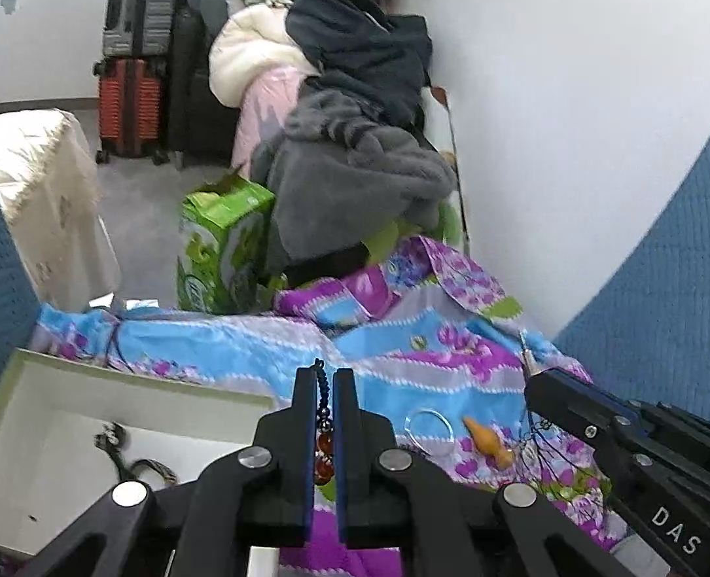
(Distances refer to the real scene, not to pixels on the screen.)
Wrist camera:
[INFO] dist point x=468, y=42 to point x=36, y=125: 0.959 metres
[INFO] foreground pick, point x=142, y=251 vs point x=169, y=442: Point x=169, y=442
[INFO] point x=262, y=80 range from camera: 0.910 metres
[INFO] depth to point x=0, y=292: 0.278 metres
